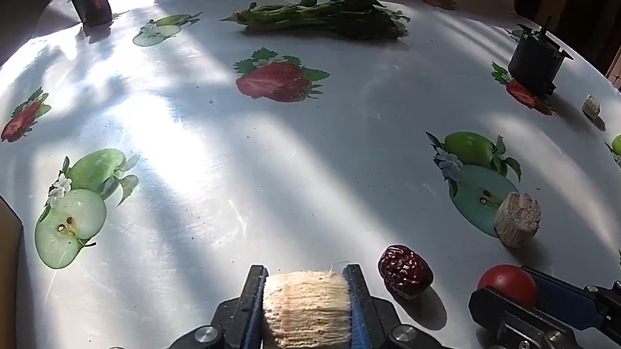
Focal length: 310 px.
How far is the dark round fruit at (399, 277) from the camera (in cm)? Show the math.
True size ≈ 2.1 cm
Endpoints: (389, 291), (418, 254)
Size in pixels = sqrt((418 - 389)^2 + (291 - 254)^2) = 47 px
Distance = focal length * true size / size in pixels = 310 * 2.1 / 47 = 13.9 cm
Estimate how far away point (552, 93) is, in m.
0.256
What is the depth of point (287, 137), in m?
0.198
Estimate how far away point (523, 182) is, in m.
0.186
